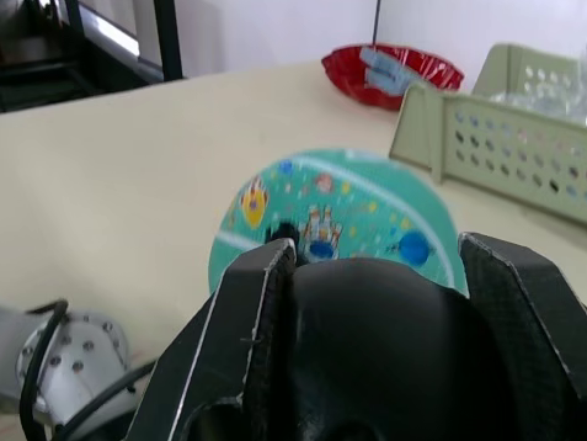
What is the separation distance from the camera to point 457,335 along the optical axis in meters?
0.072

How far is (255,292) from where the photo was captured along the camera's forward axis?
6.9cm

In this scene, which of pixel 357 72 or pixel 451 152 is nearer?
pixel 451 152

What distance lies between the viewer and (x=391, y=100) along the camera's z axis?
0.740m

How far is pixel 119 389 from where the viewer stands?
0.256 metres

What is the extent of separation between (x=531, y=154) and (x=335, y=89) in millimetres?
418

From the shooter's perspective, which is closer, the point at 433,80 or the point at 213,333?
the point at 213,333

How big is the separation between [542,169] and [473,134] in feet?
0.275

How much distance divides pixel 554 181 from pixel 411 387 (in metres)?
0.509

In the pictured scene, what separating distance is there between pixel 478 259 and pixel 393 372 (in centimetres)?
2.7

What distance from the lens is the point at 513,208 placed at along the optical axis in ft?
1.764

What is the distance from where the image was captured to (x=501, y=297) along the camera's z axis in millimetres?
70

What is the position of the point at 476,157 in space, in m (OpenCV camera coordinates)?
(0.212, -0.073, 0.542)

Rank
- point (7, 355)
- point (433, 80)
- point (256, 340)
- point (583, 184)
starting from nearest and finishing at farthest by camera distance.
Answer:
point (256, 340) < point (7, 355) < point (583, 184) < point (433, 80)

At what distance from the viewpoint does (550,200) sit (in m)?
0.504

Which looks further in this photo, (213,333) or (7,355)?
(7,355)

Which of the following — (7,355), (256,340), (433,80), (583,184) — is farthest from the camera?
(433,80)

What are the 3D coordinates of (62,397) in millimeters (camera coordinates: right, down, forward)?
(-124, 95, 267)

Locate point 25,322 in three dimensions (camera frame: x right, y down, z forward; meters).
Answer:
(-0.160, 0.061, 0.298)

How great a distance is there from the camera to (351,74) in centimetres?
83.5

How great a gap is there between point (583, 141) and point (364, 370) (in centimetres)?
49.7

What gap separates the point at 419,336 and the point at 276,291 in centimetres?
2.3

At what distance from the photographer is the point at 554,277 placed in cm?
6.6
